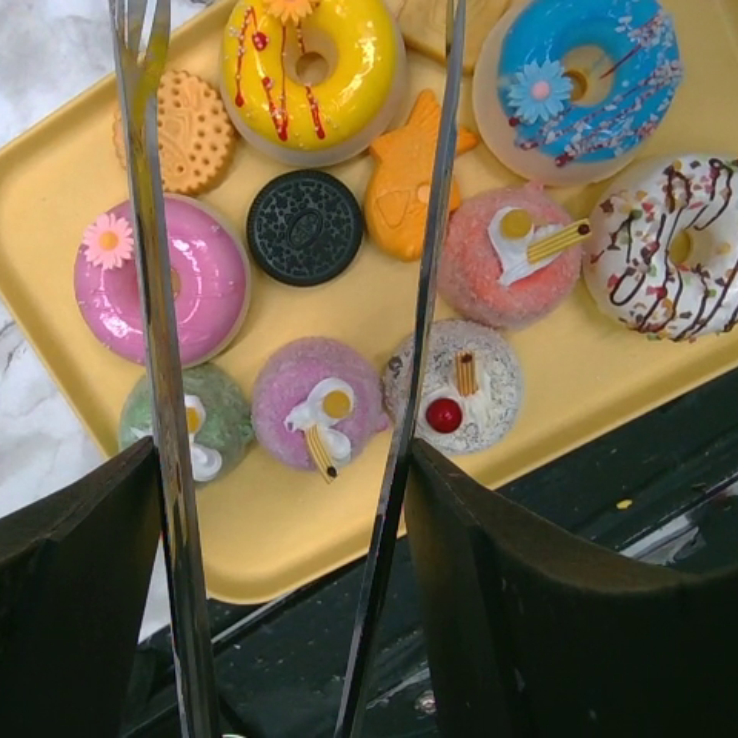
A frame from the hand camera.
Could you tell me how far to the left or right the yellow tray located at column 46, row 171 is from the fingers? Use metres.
It's 0.103 meters to the left.
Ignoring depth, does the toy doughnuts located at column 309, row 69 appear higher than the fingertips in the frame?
Yes.
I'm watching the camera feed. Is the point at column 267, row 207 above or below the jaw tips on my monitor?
The point at column 267, row 207 appears above the jaw tips in the picture.
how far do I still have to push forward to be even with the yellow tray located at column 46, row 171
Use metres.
It's 0.144 meters.
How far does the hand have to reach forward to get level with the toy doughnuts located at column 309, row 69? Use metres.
Around 0.155 meters forward.
